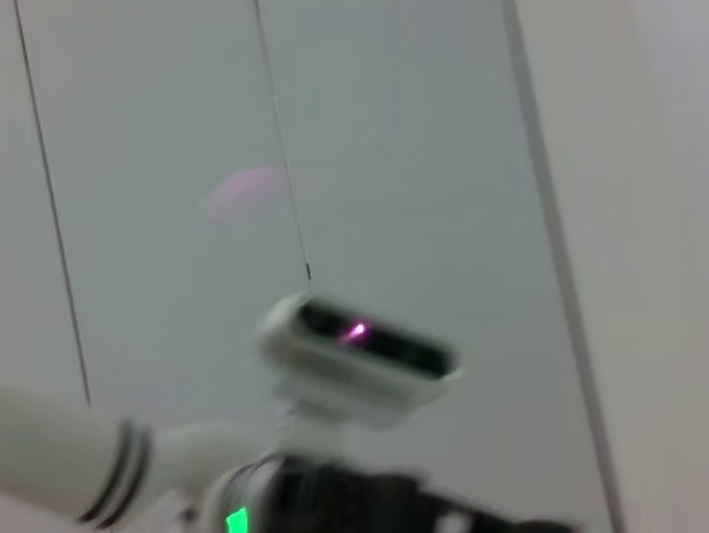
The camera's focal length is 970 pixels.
Operator: what is distance of pixel (199, 193) to the camera
Robot: 4.7 feet
Operator: camera to pixel (554, 399) distance pls
Robot: 4.7 feet
Operator: Say the depth of pixel (482, 262).
Robot: 4.7 feet
Operator: Camera distance of pixel (517, 495)?
Robot: 4.7 feet
Operator: Compute the norm of the vector from pixel (517, 495) to pixel (199, 193).
Robot: 2.1 feet
